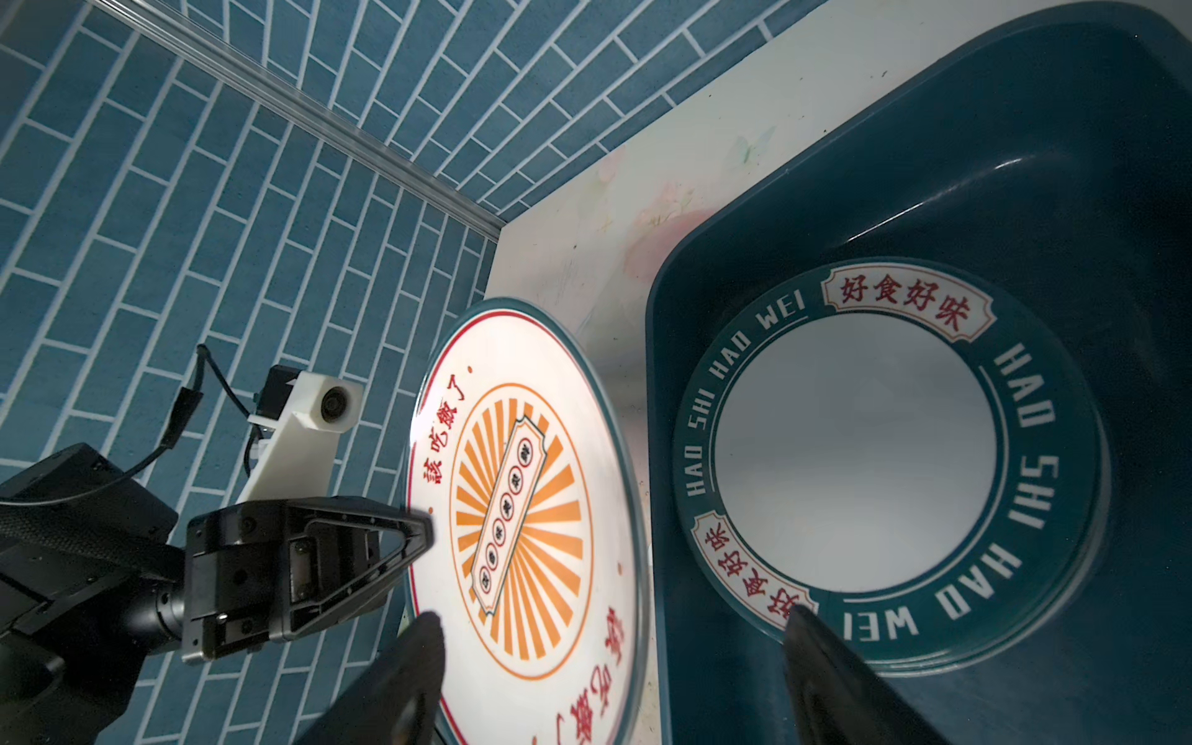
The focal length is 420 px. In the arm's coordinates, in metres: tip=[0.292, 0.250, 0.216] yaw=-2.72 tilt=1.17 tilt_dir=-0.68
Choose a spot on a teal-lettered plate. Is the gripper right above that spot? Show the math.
Teal-lettered plate: pixel (891, 454)
Going straight down, the gripper lands at: (845, 629)
Error right in the image ≈ 0.036 m
Error up in the image ≈ 0.067 m
Image right, in the arm's axes = (cos(yaw), sin(yaw)) = (cos(-2.72), sin(-2.72)) = (-0.912, -0.409)
Image up, in the arm's axes = (-sin(yaw), cos(yaw)) = (0.409, -0.912)
Move = error right · image right + error up · image up = 0.036 · (-0.912, -0.409) + 0.067 · (0.409, -0.912) = (-0.005, -0.076) m
Goal = tip + move = (0.292, 0.250) + (-0.005, -0.076) = (0.287, 0.174) m
Distance to move = √((-0.005)² + (-0.076)²) = 0.076 m
Lined up (within 0.02 m)? 0.076 ≥ 0.02, so no
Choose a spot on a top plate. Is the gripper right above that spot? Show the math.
Top plate: pixel (531, 572)
Going straight down, the gripper lands at: (845, 629)
Error right in the image ≈ -0.069 m
Error up in the image ≈ 0.019 m
Image right, in the arm's axes = (cos(yaw), sin(yaw)) = (cos(-2.72), sin(-2.72)) = (-0.912, -0.409)
Image up, in the arm's axes = (-sin(yaw), cos(yaw)) = (0.409, -0.912)
Move = error right · image right + error up · image up = -0.069 · (-0.912, -0.409) + 0.019 · (0.409, -0.912) = (0.071, 0.011) m
Goal = tip + move = (0.292, 0.250) + (0.071, 0.011) = (0.363, 0.261) m
Distance to move = √(0.071² + 0.011²) = 0.072 m
Lined up (within 0.02 m)? 0.072 ≥ 0.02, so no
